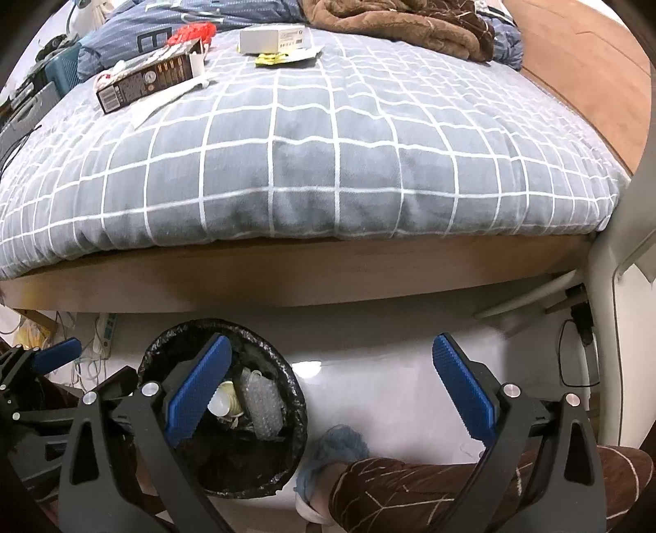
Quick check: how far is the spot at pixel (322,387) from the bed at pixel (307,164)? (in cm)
51.9 centimeters
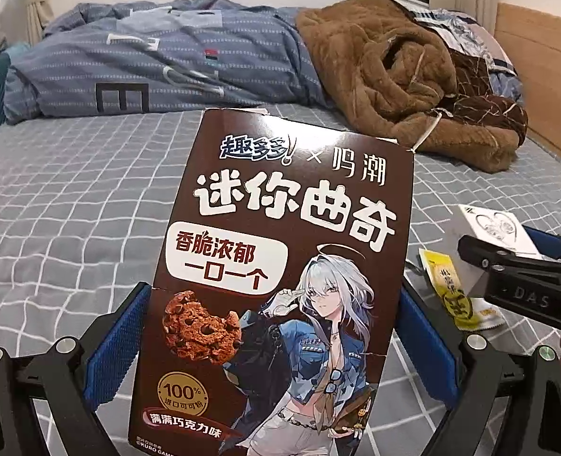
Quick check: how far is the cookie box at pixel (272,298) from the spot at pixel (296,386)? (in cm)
3.2 centimeters
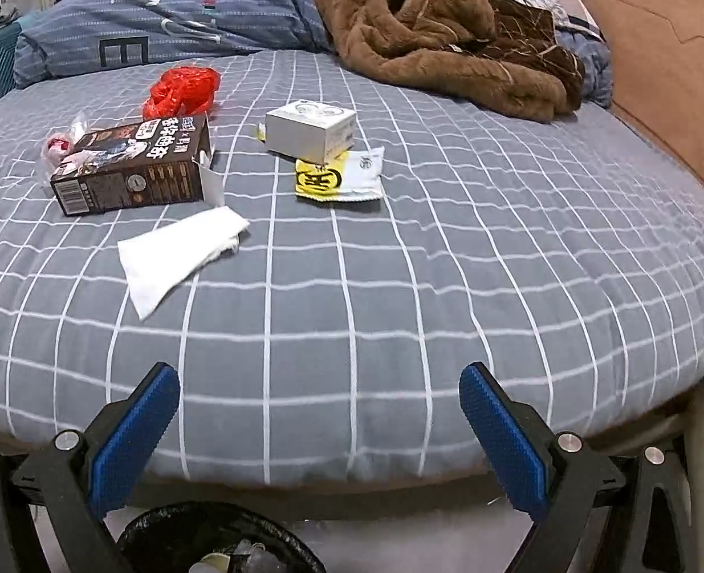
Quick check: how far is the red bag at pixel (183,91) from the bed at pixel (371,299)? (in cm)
33.9 centimeters
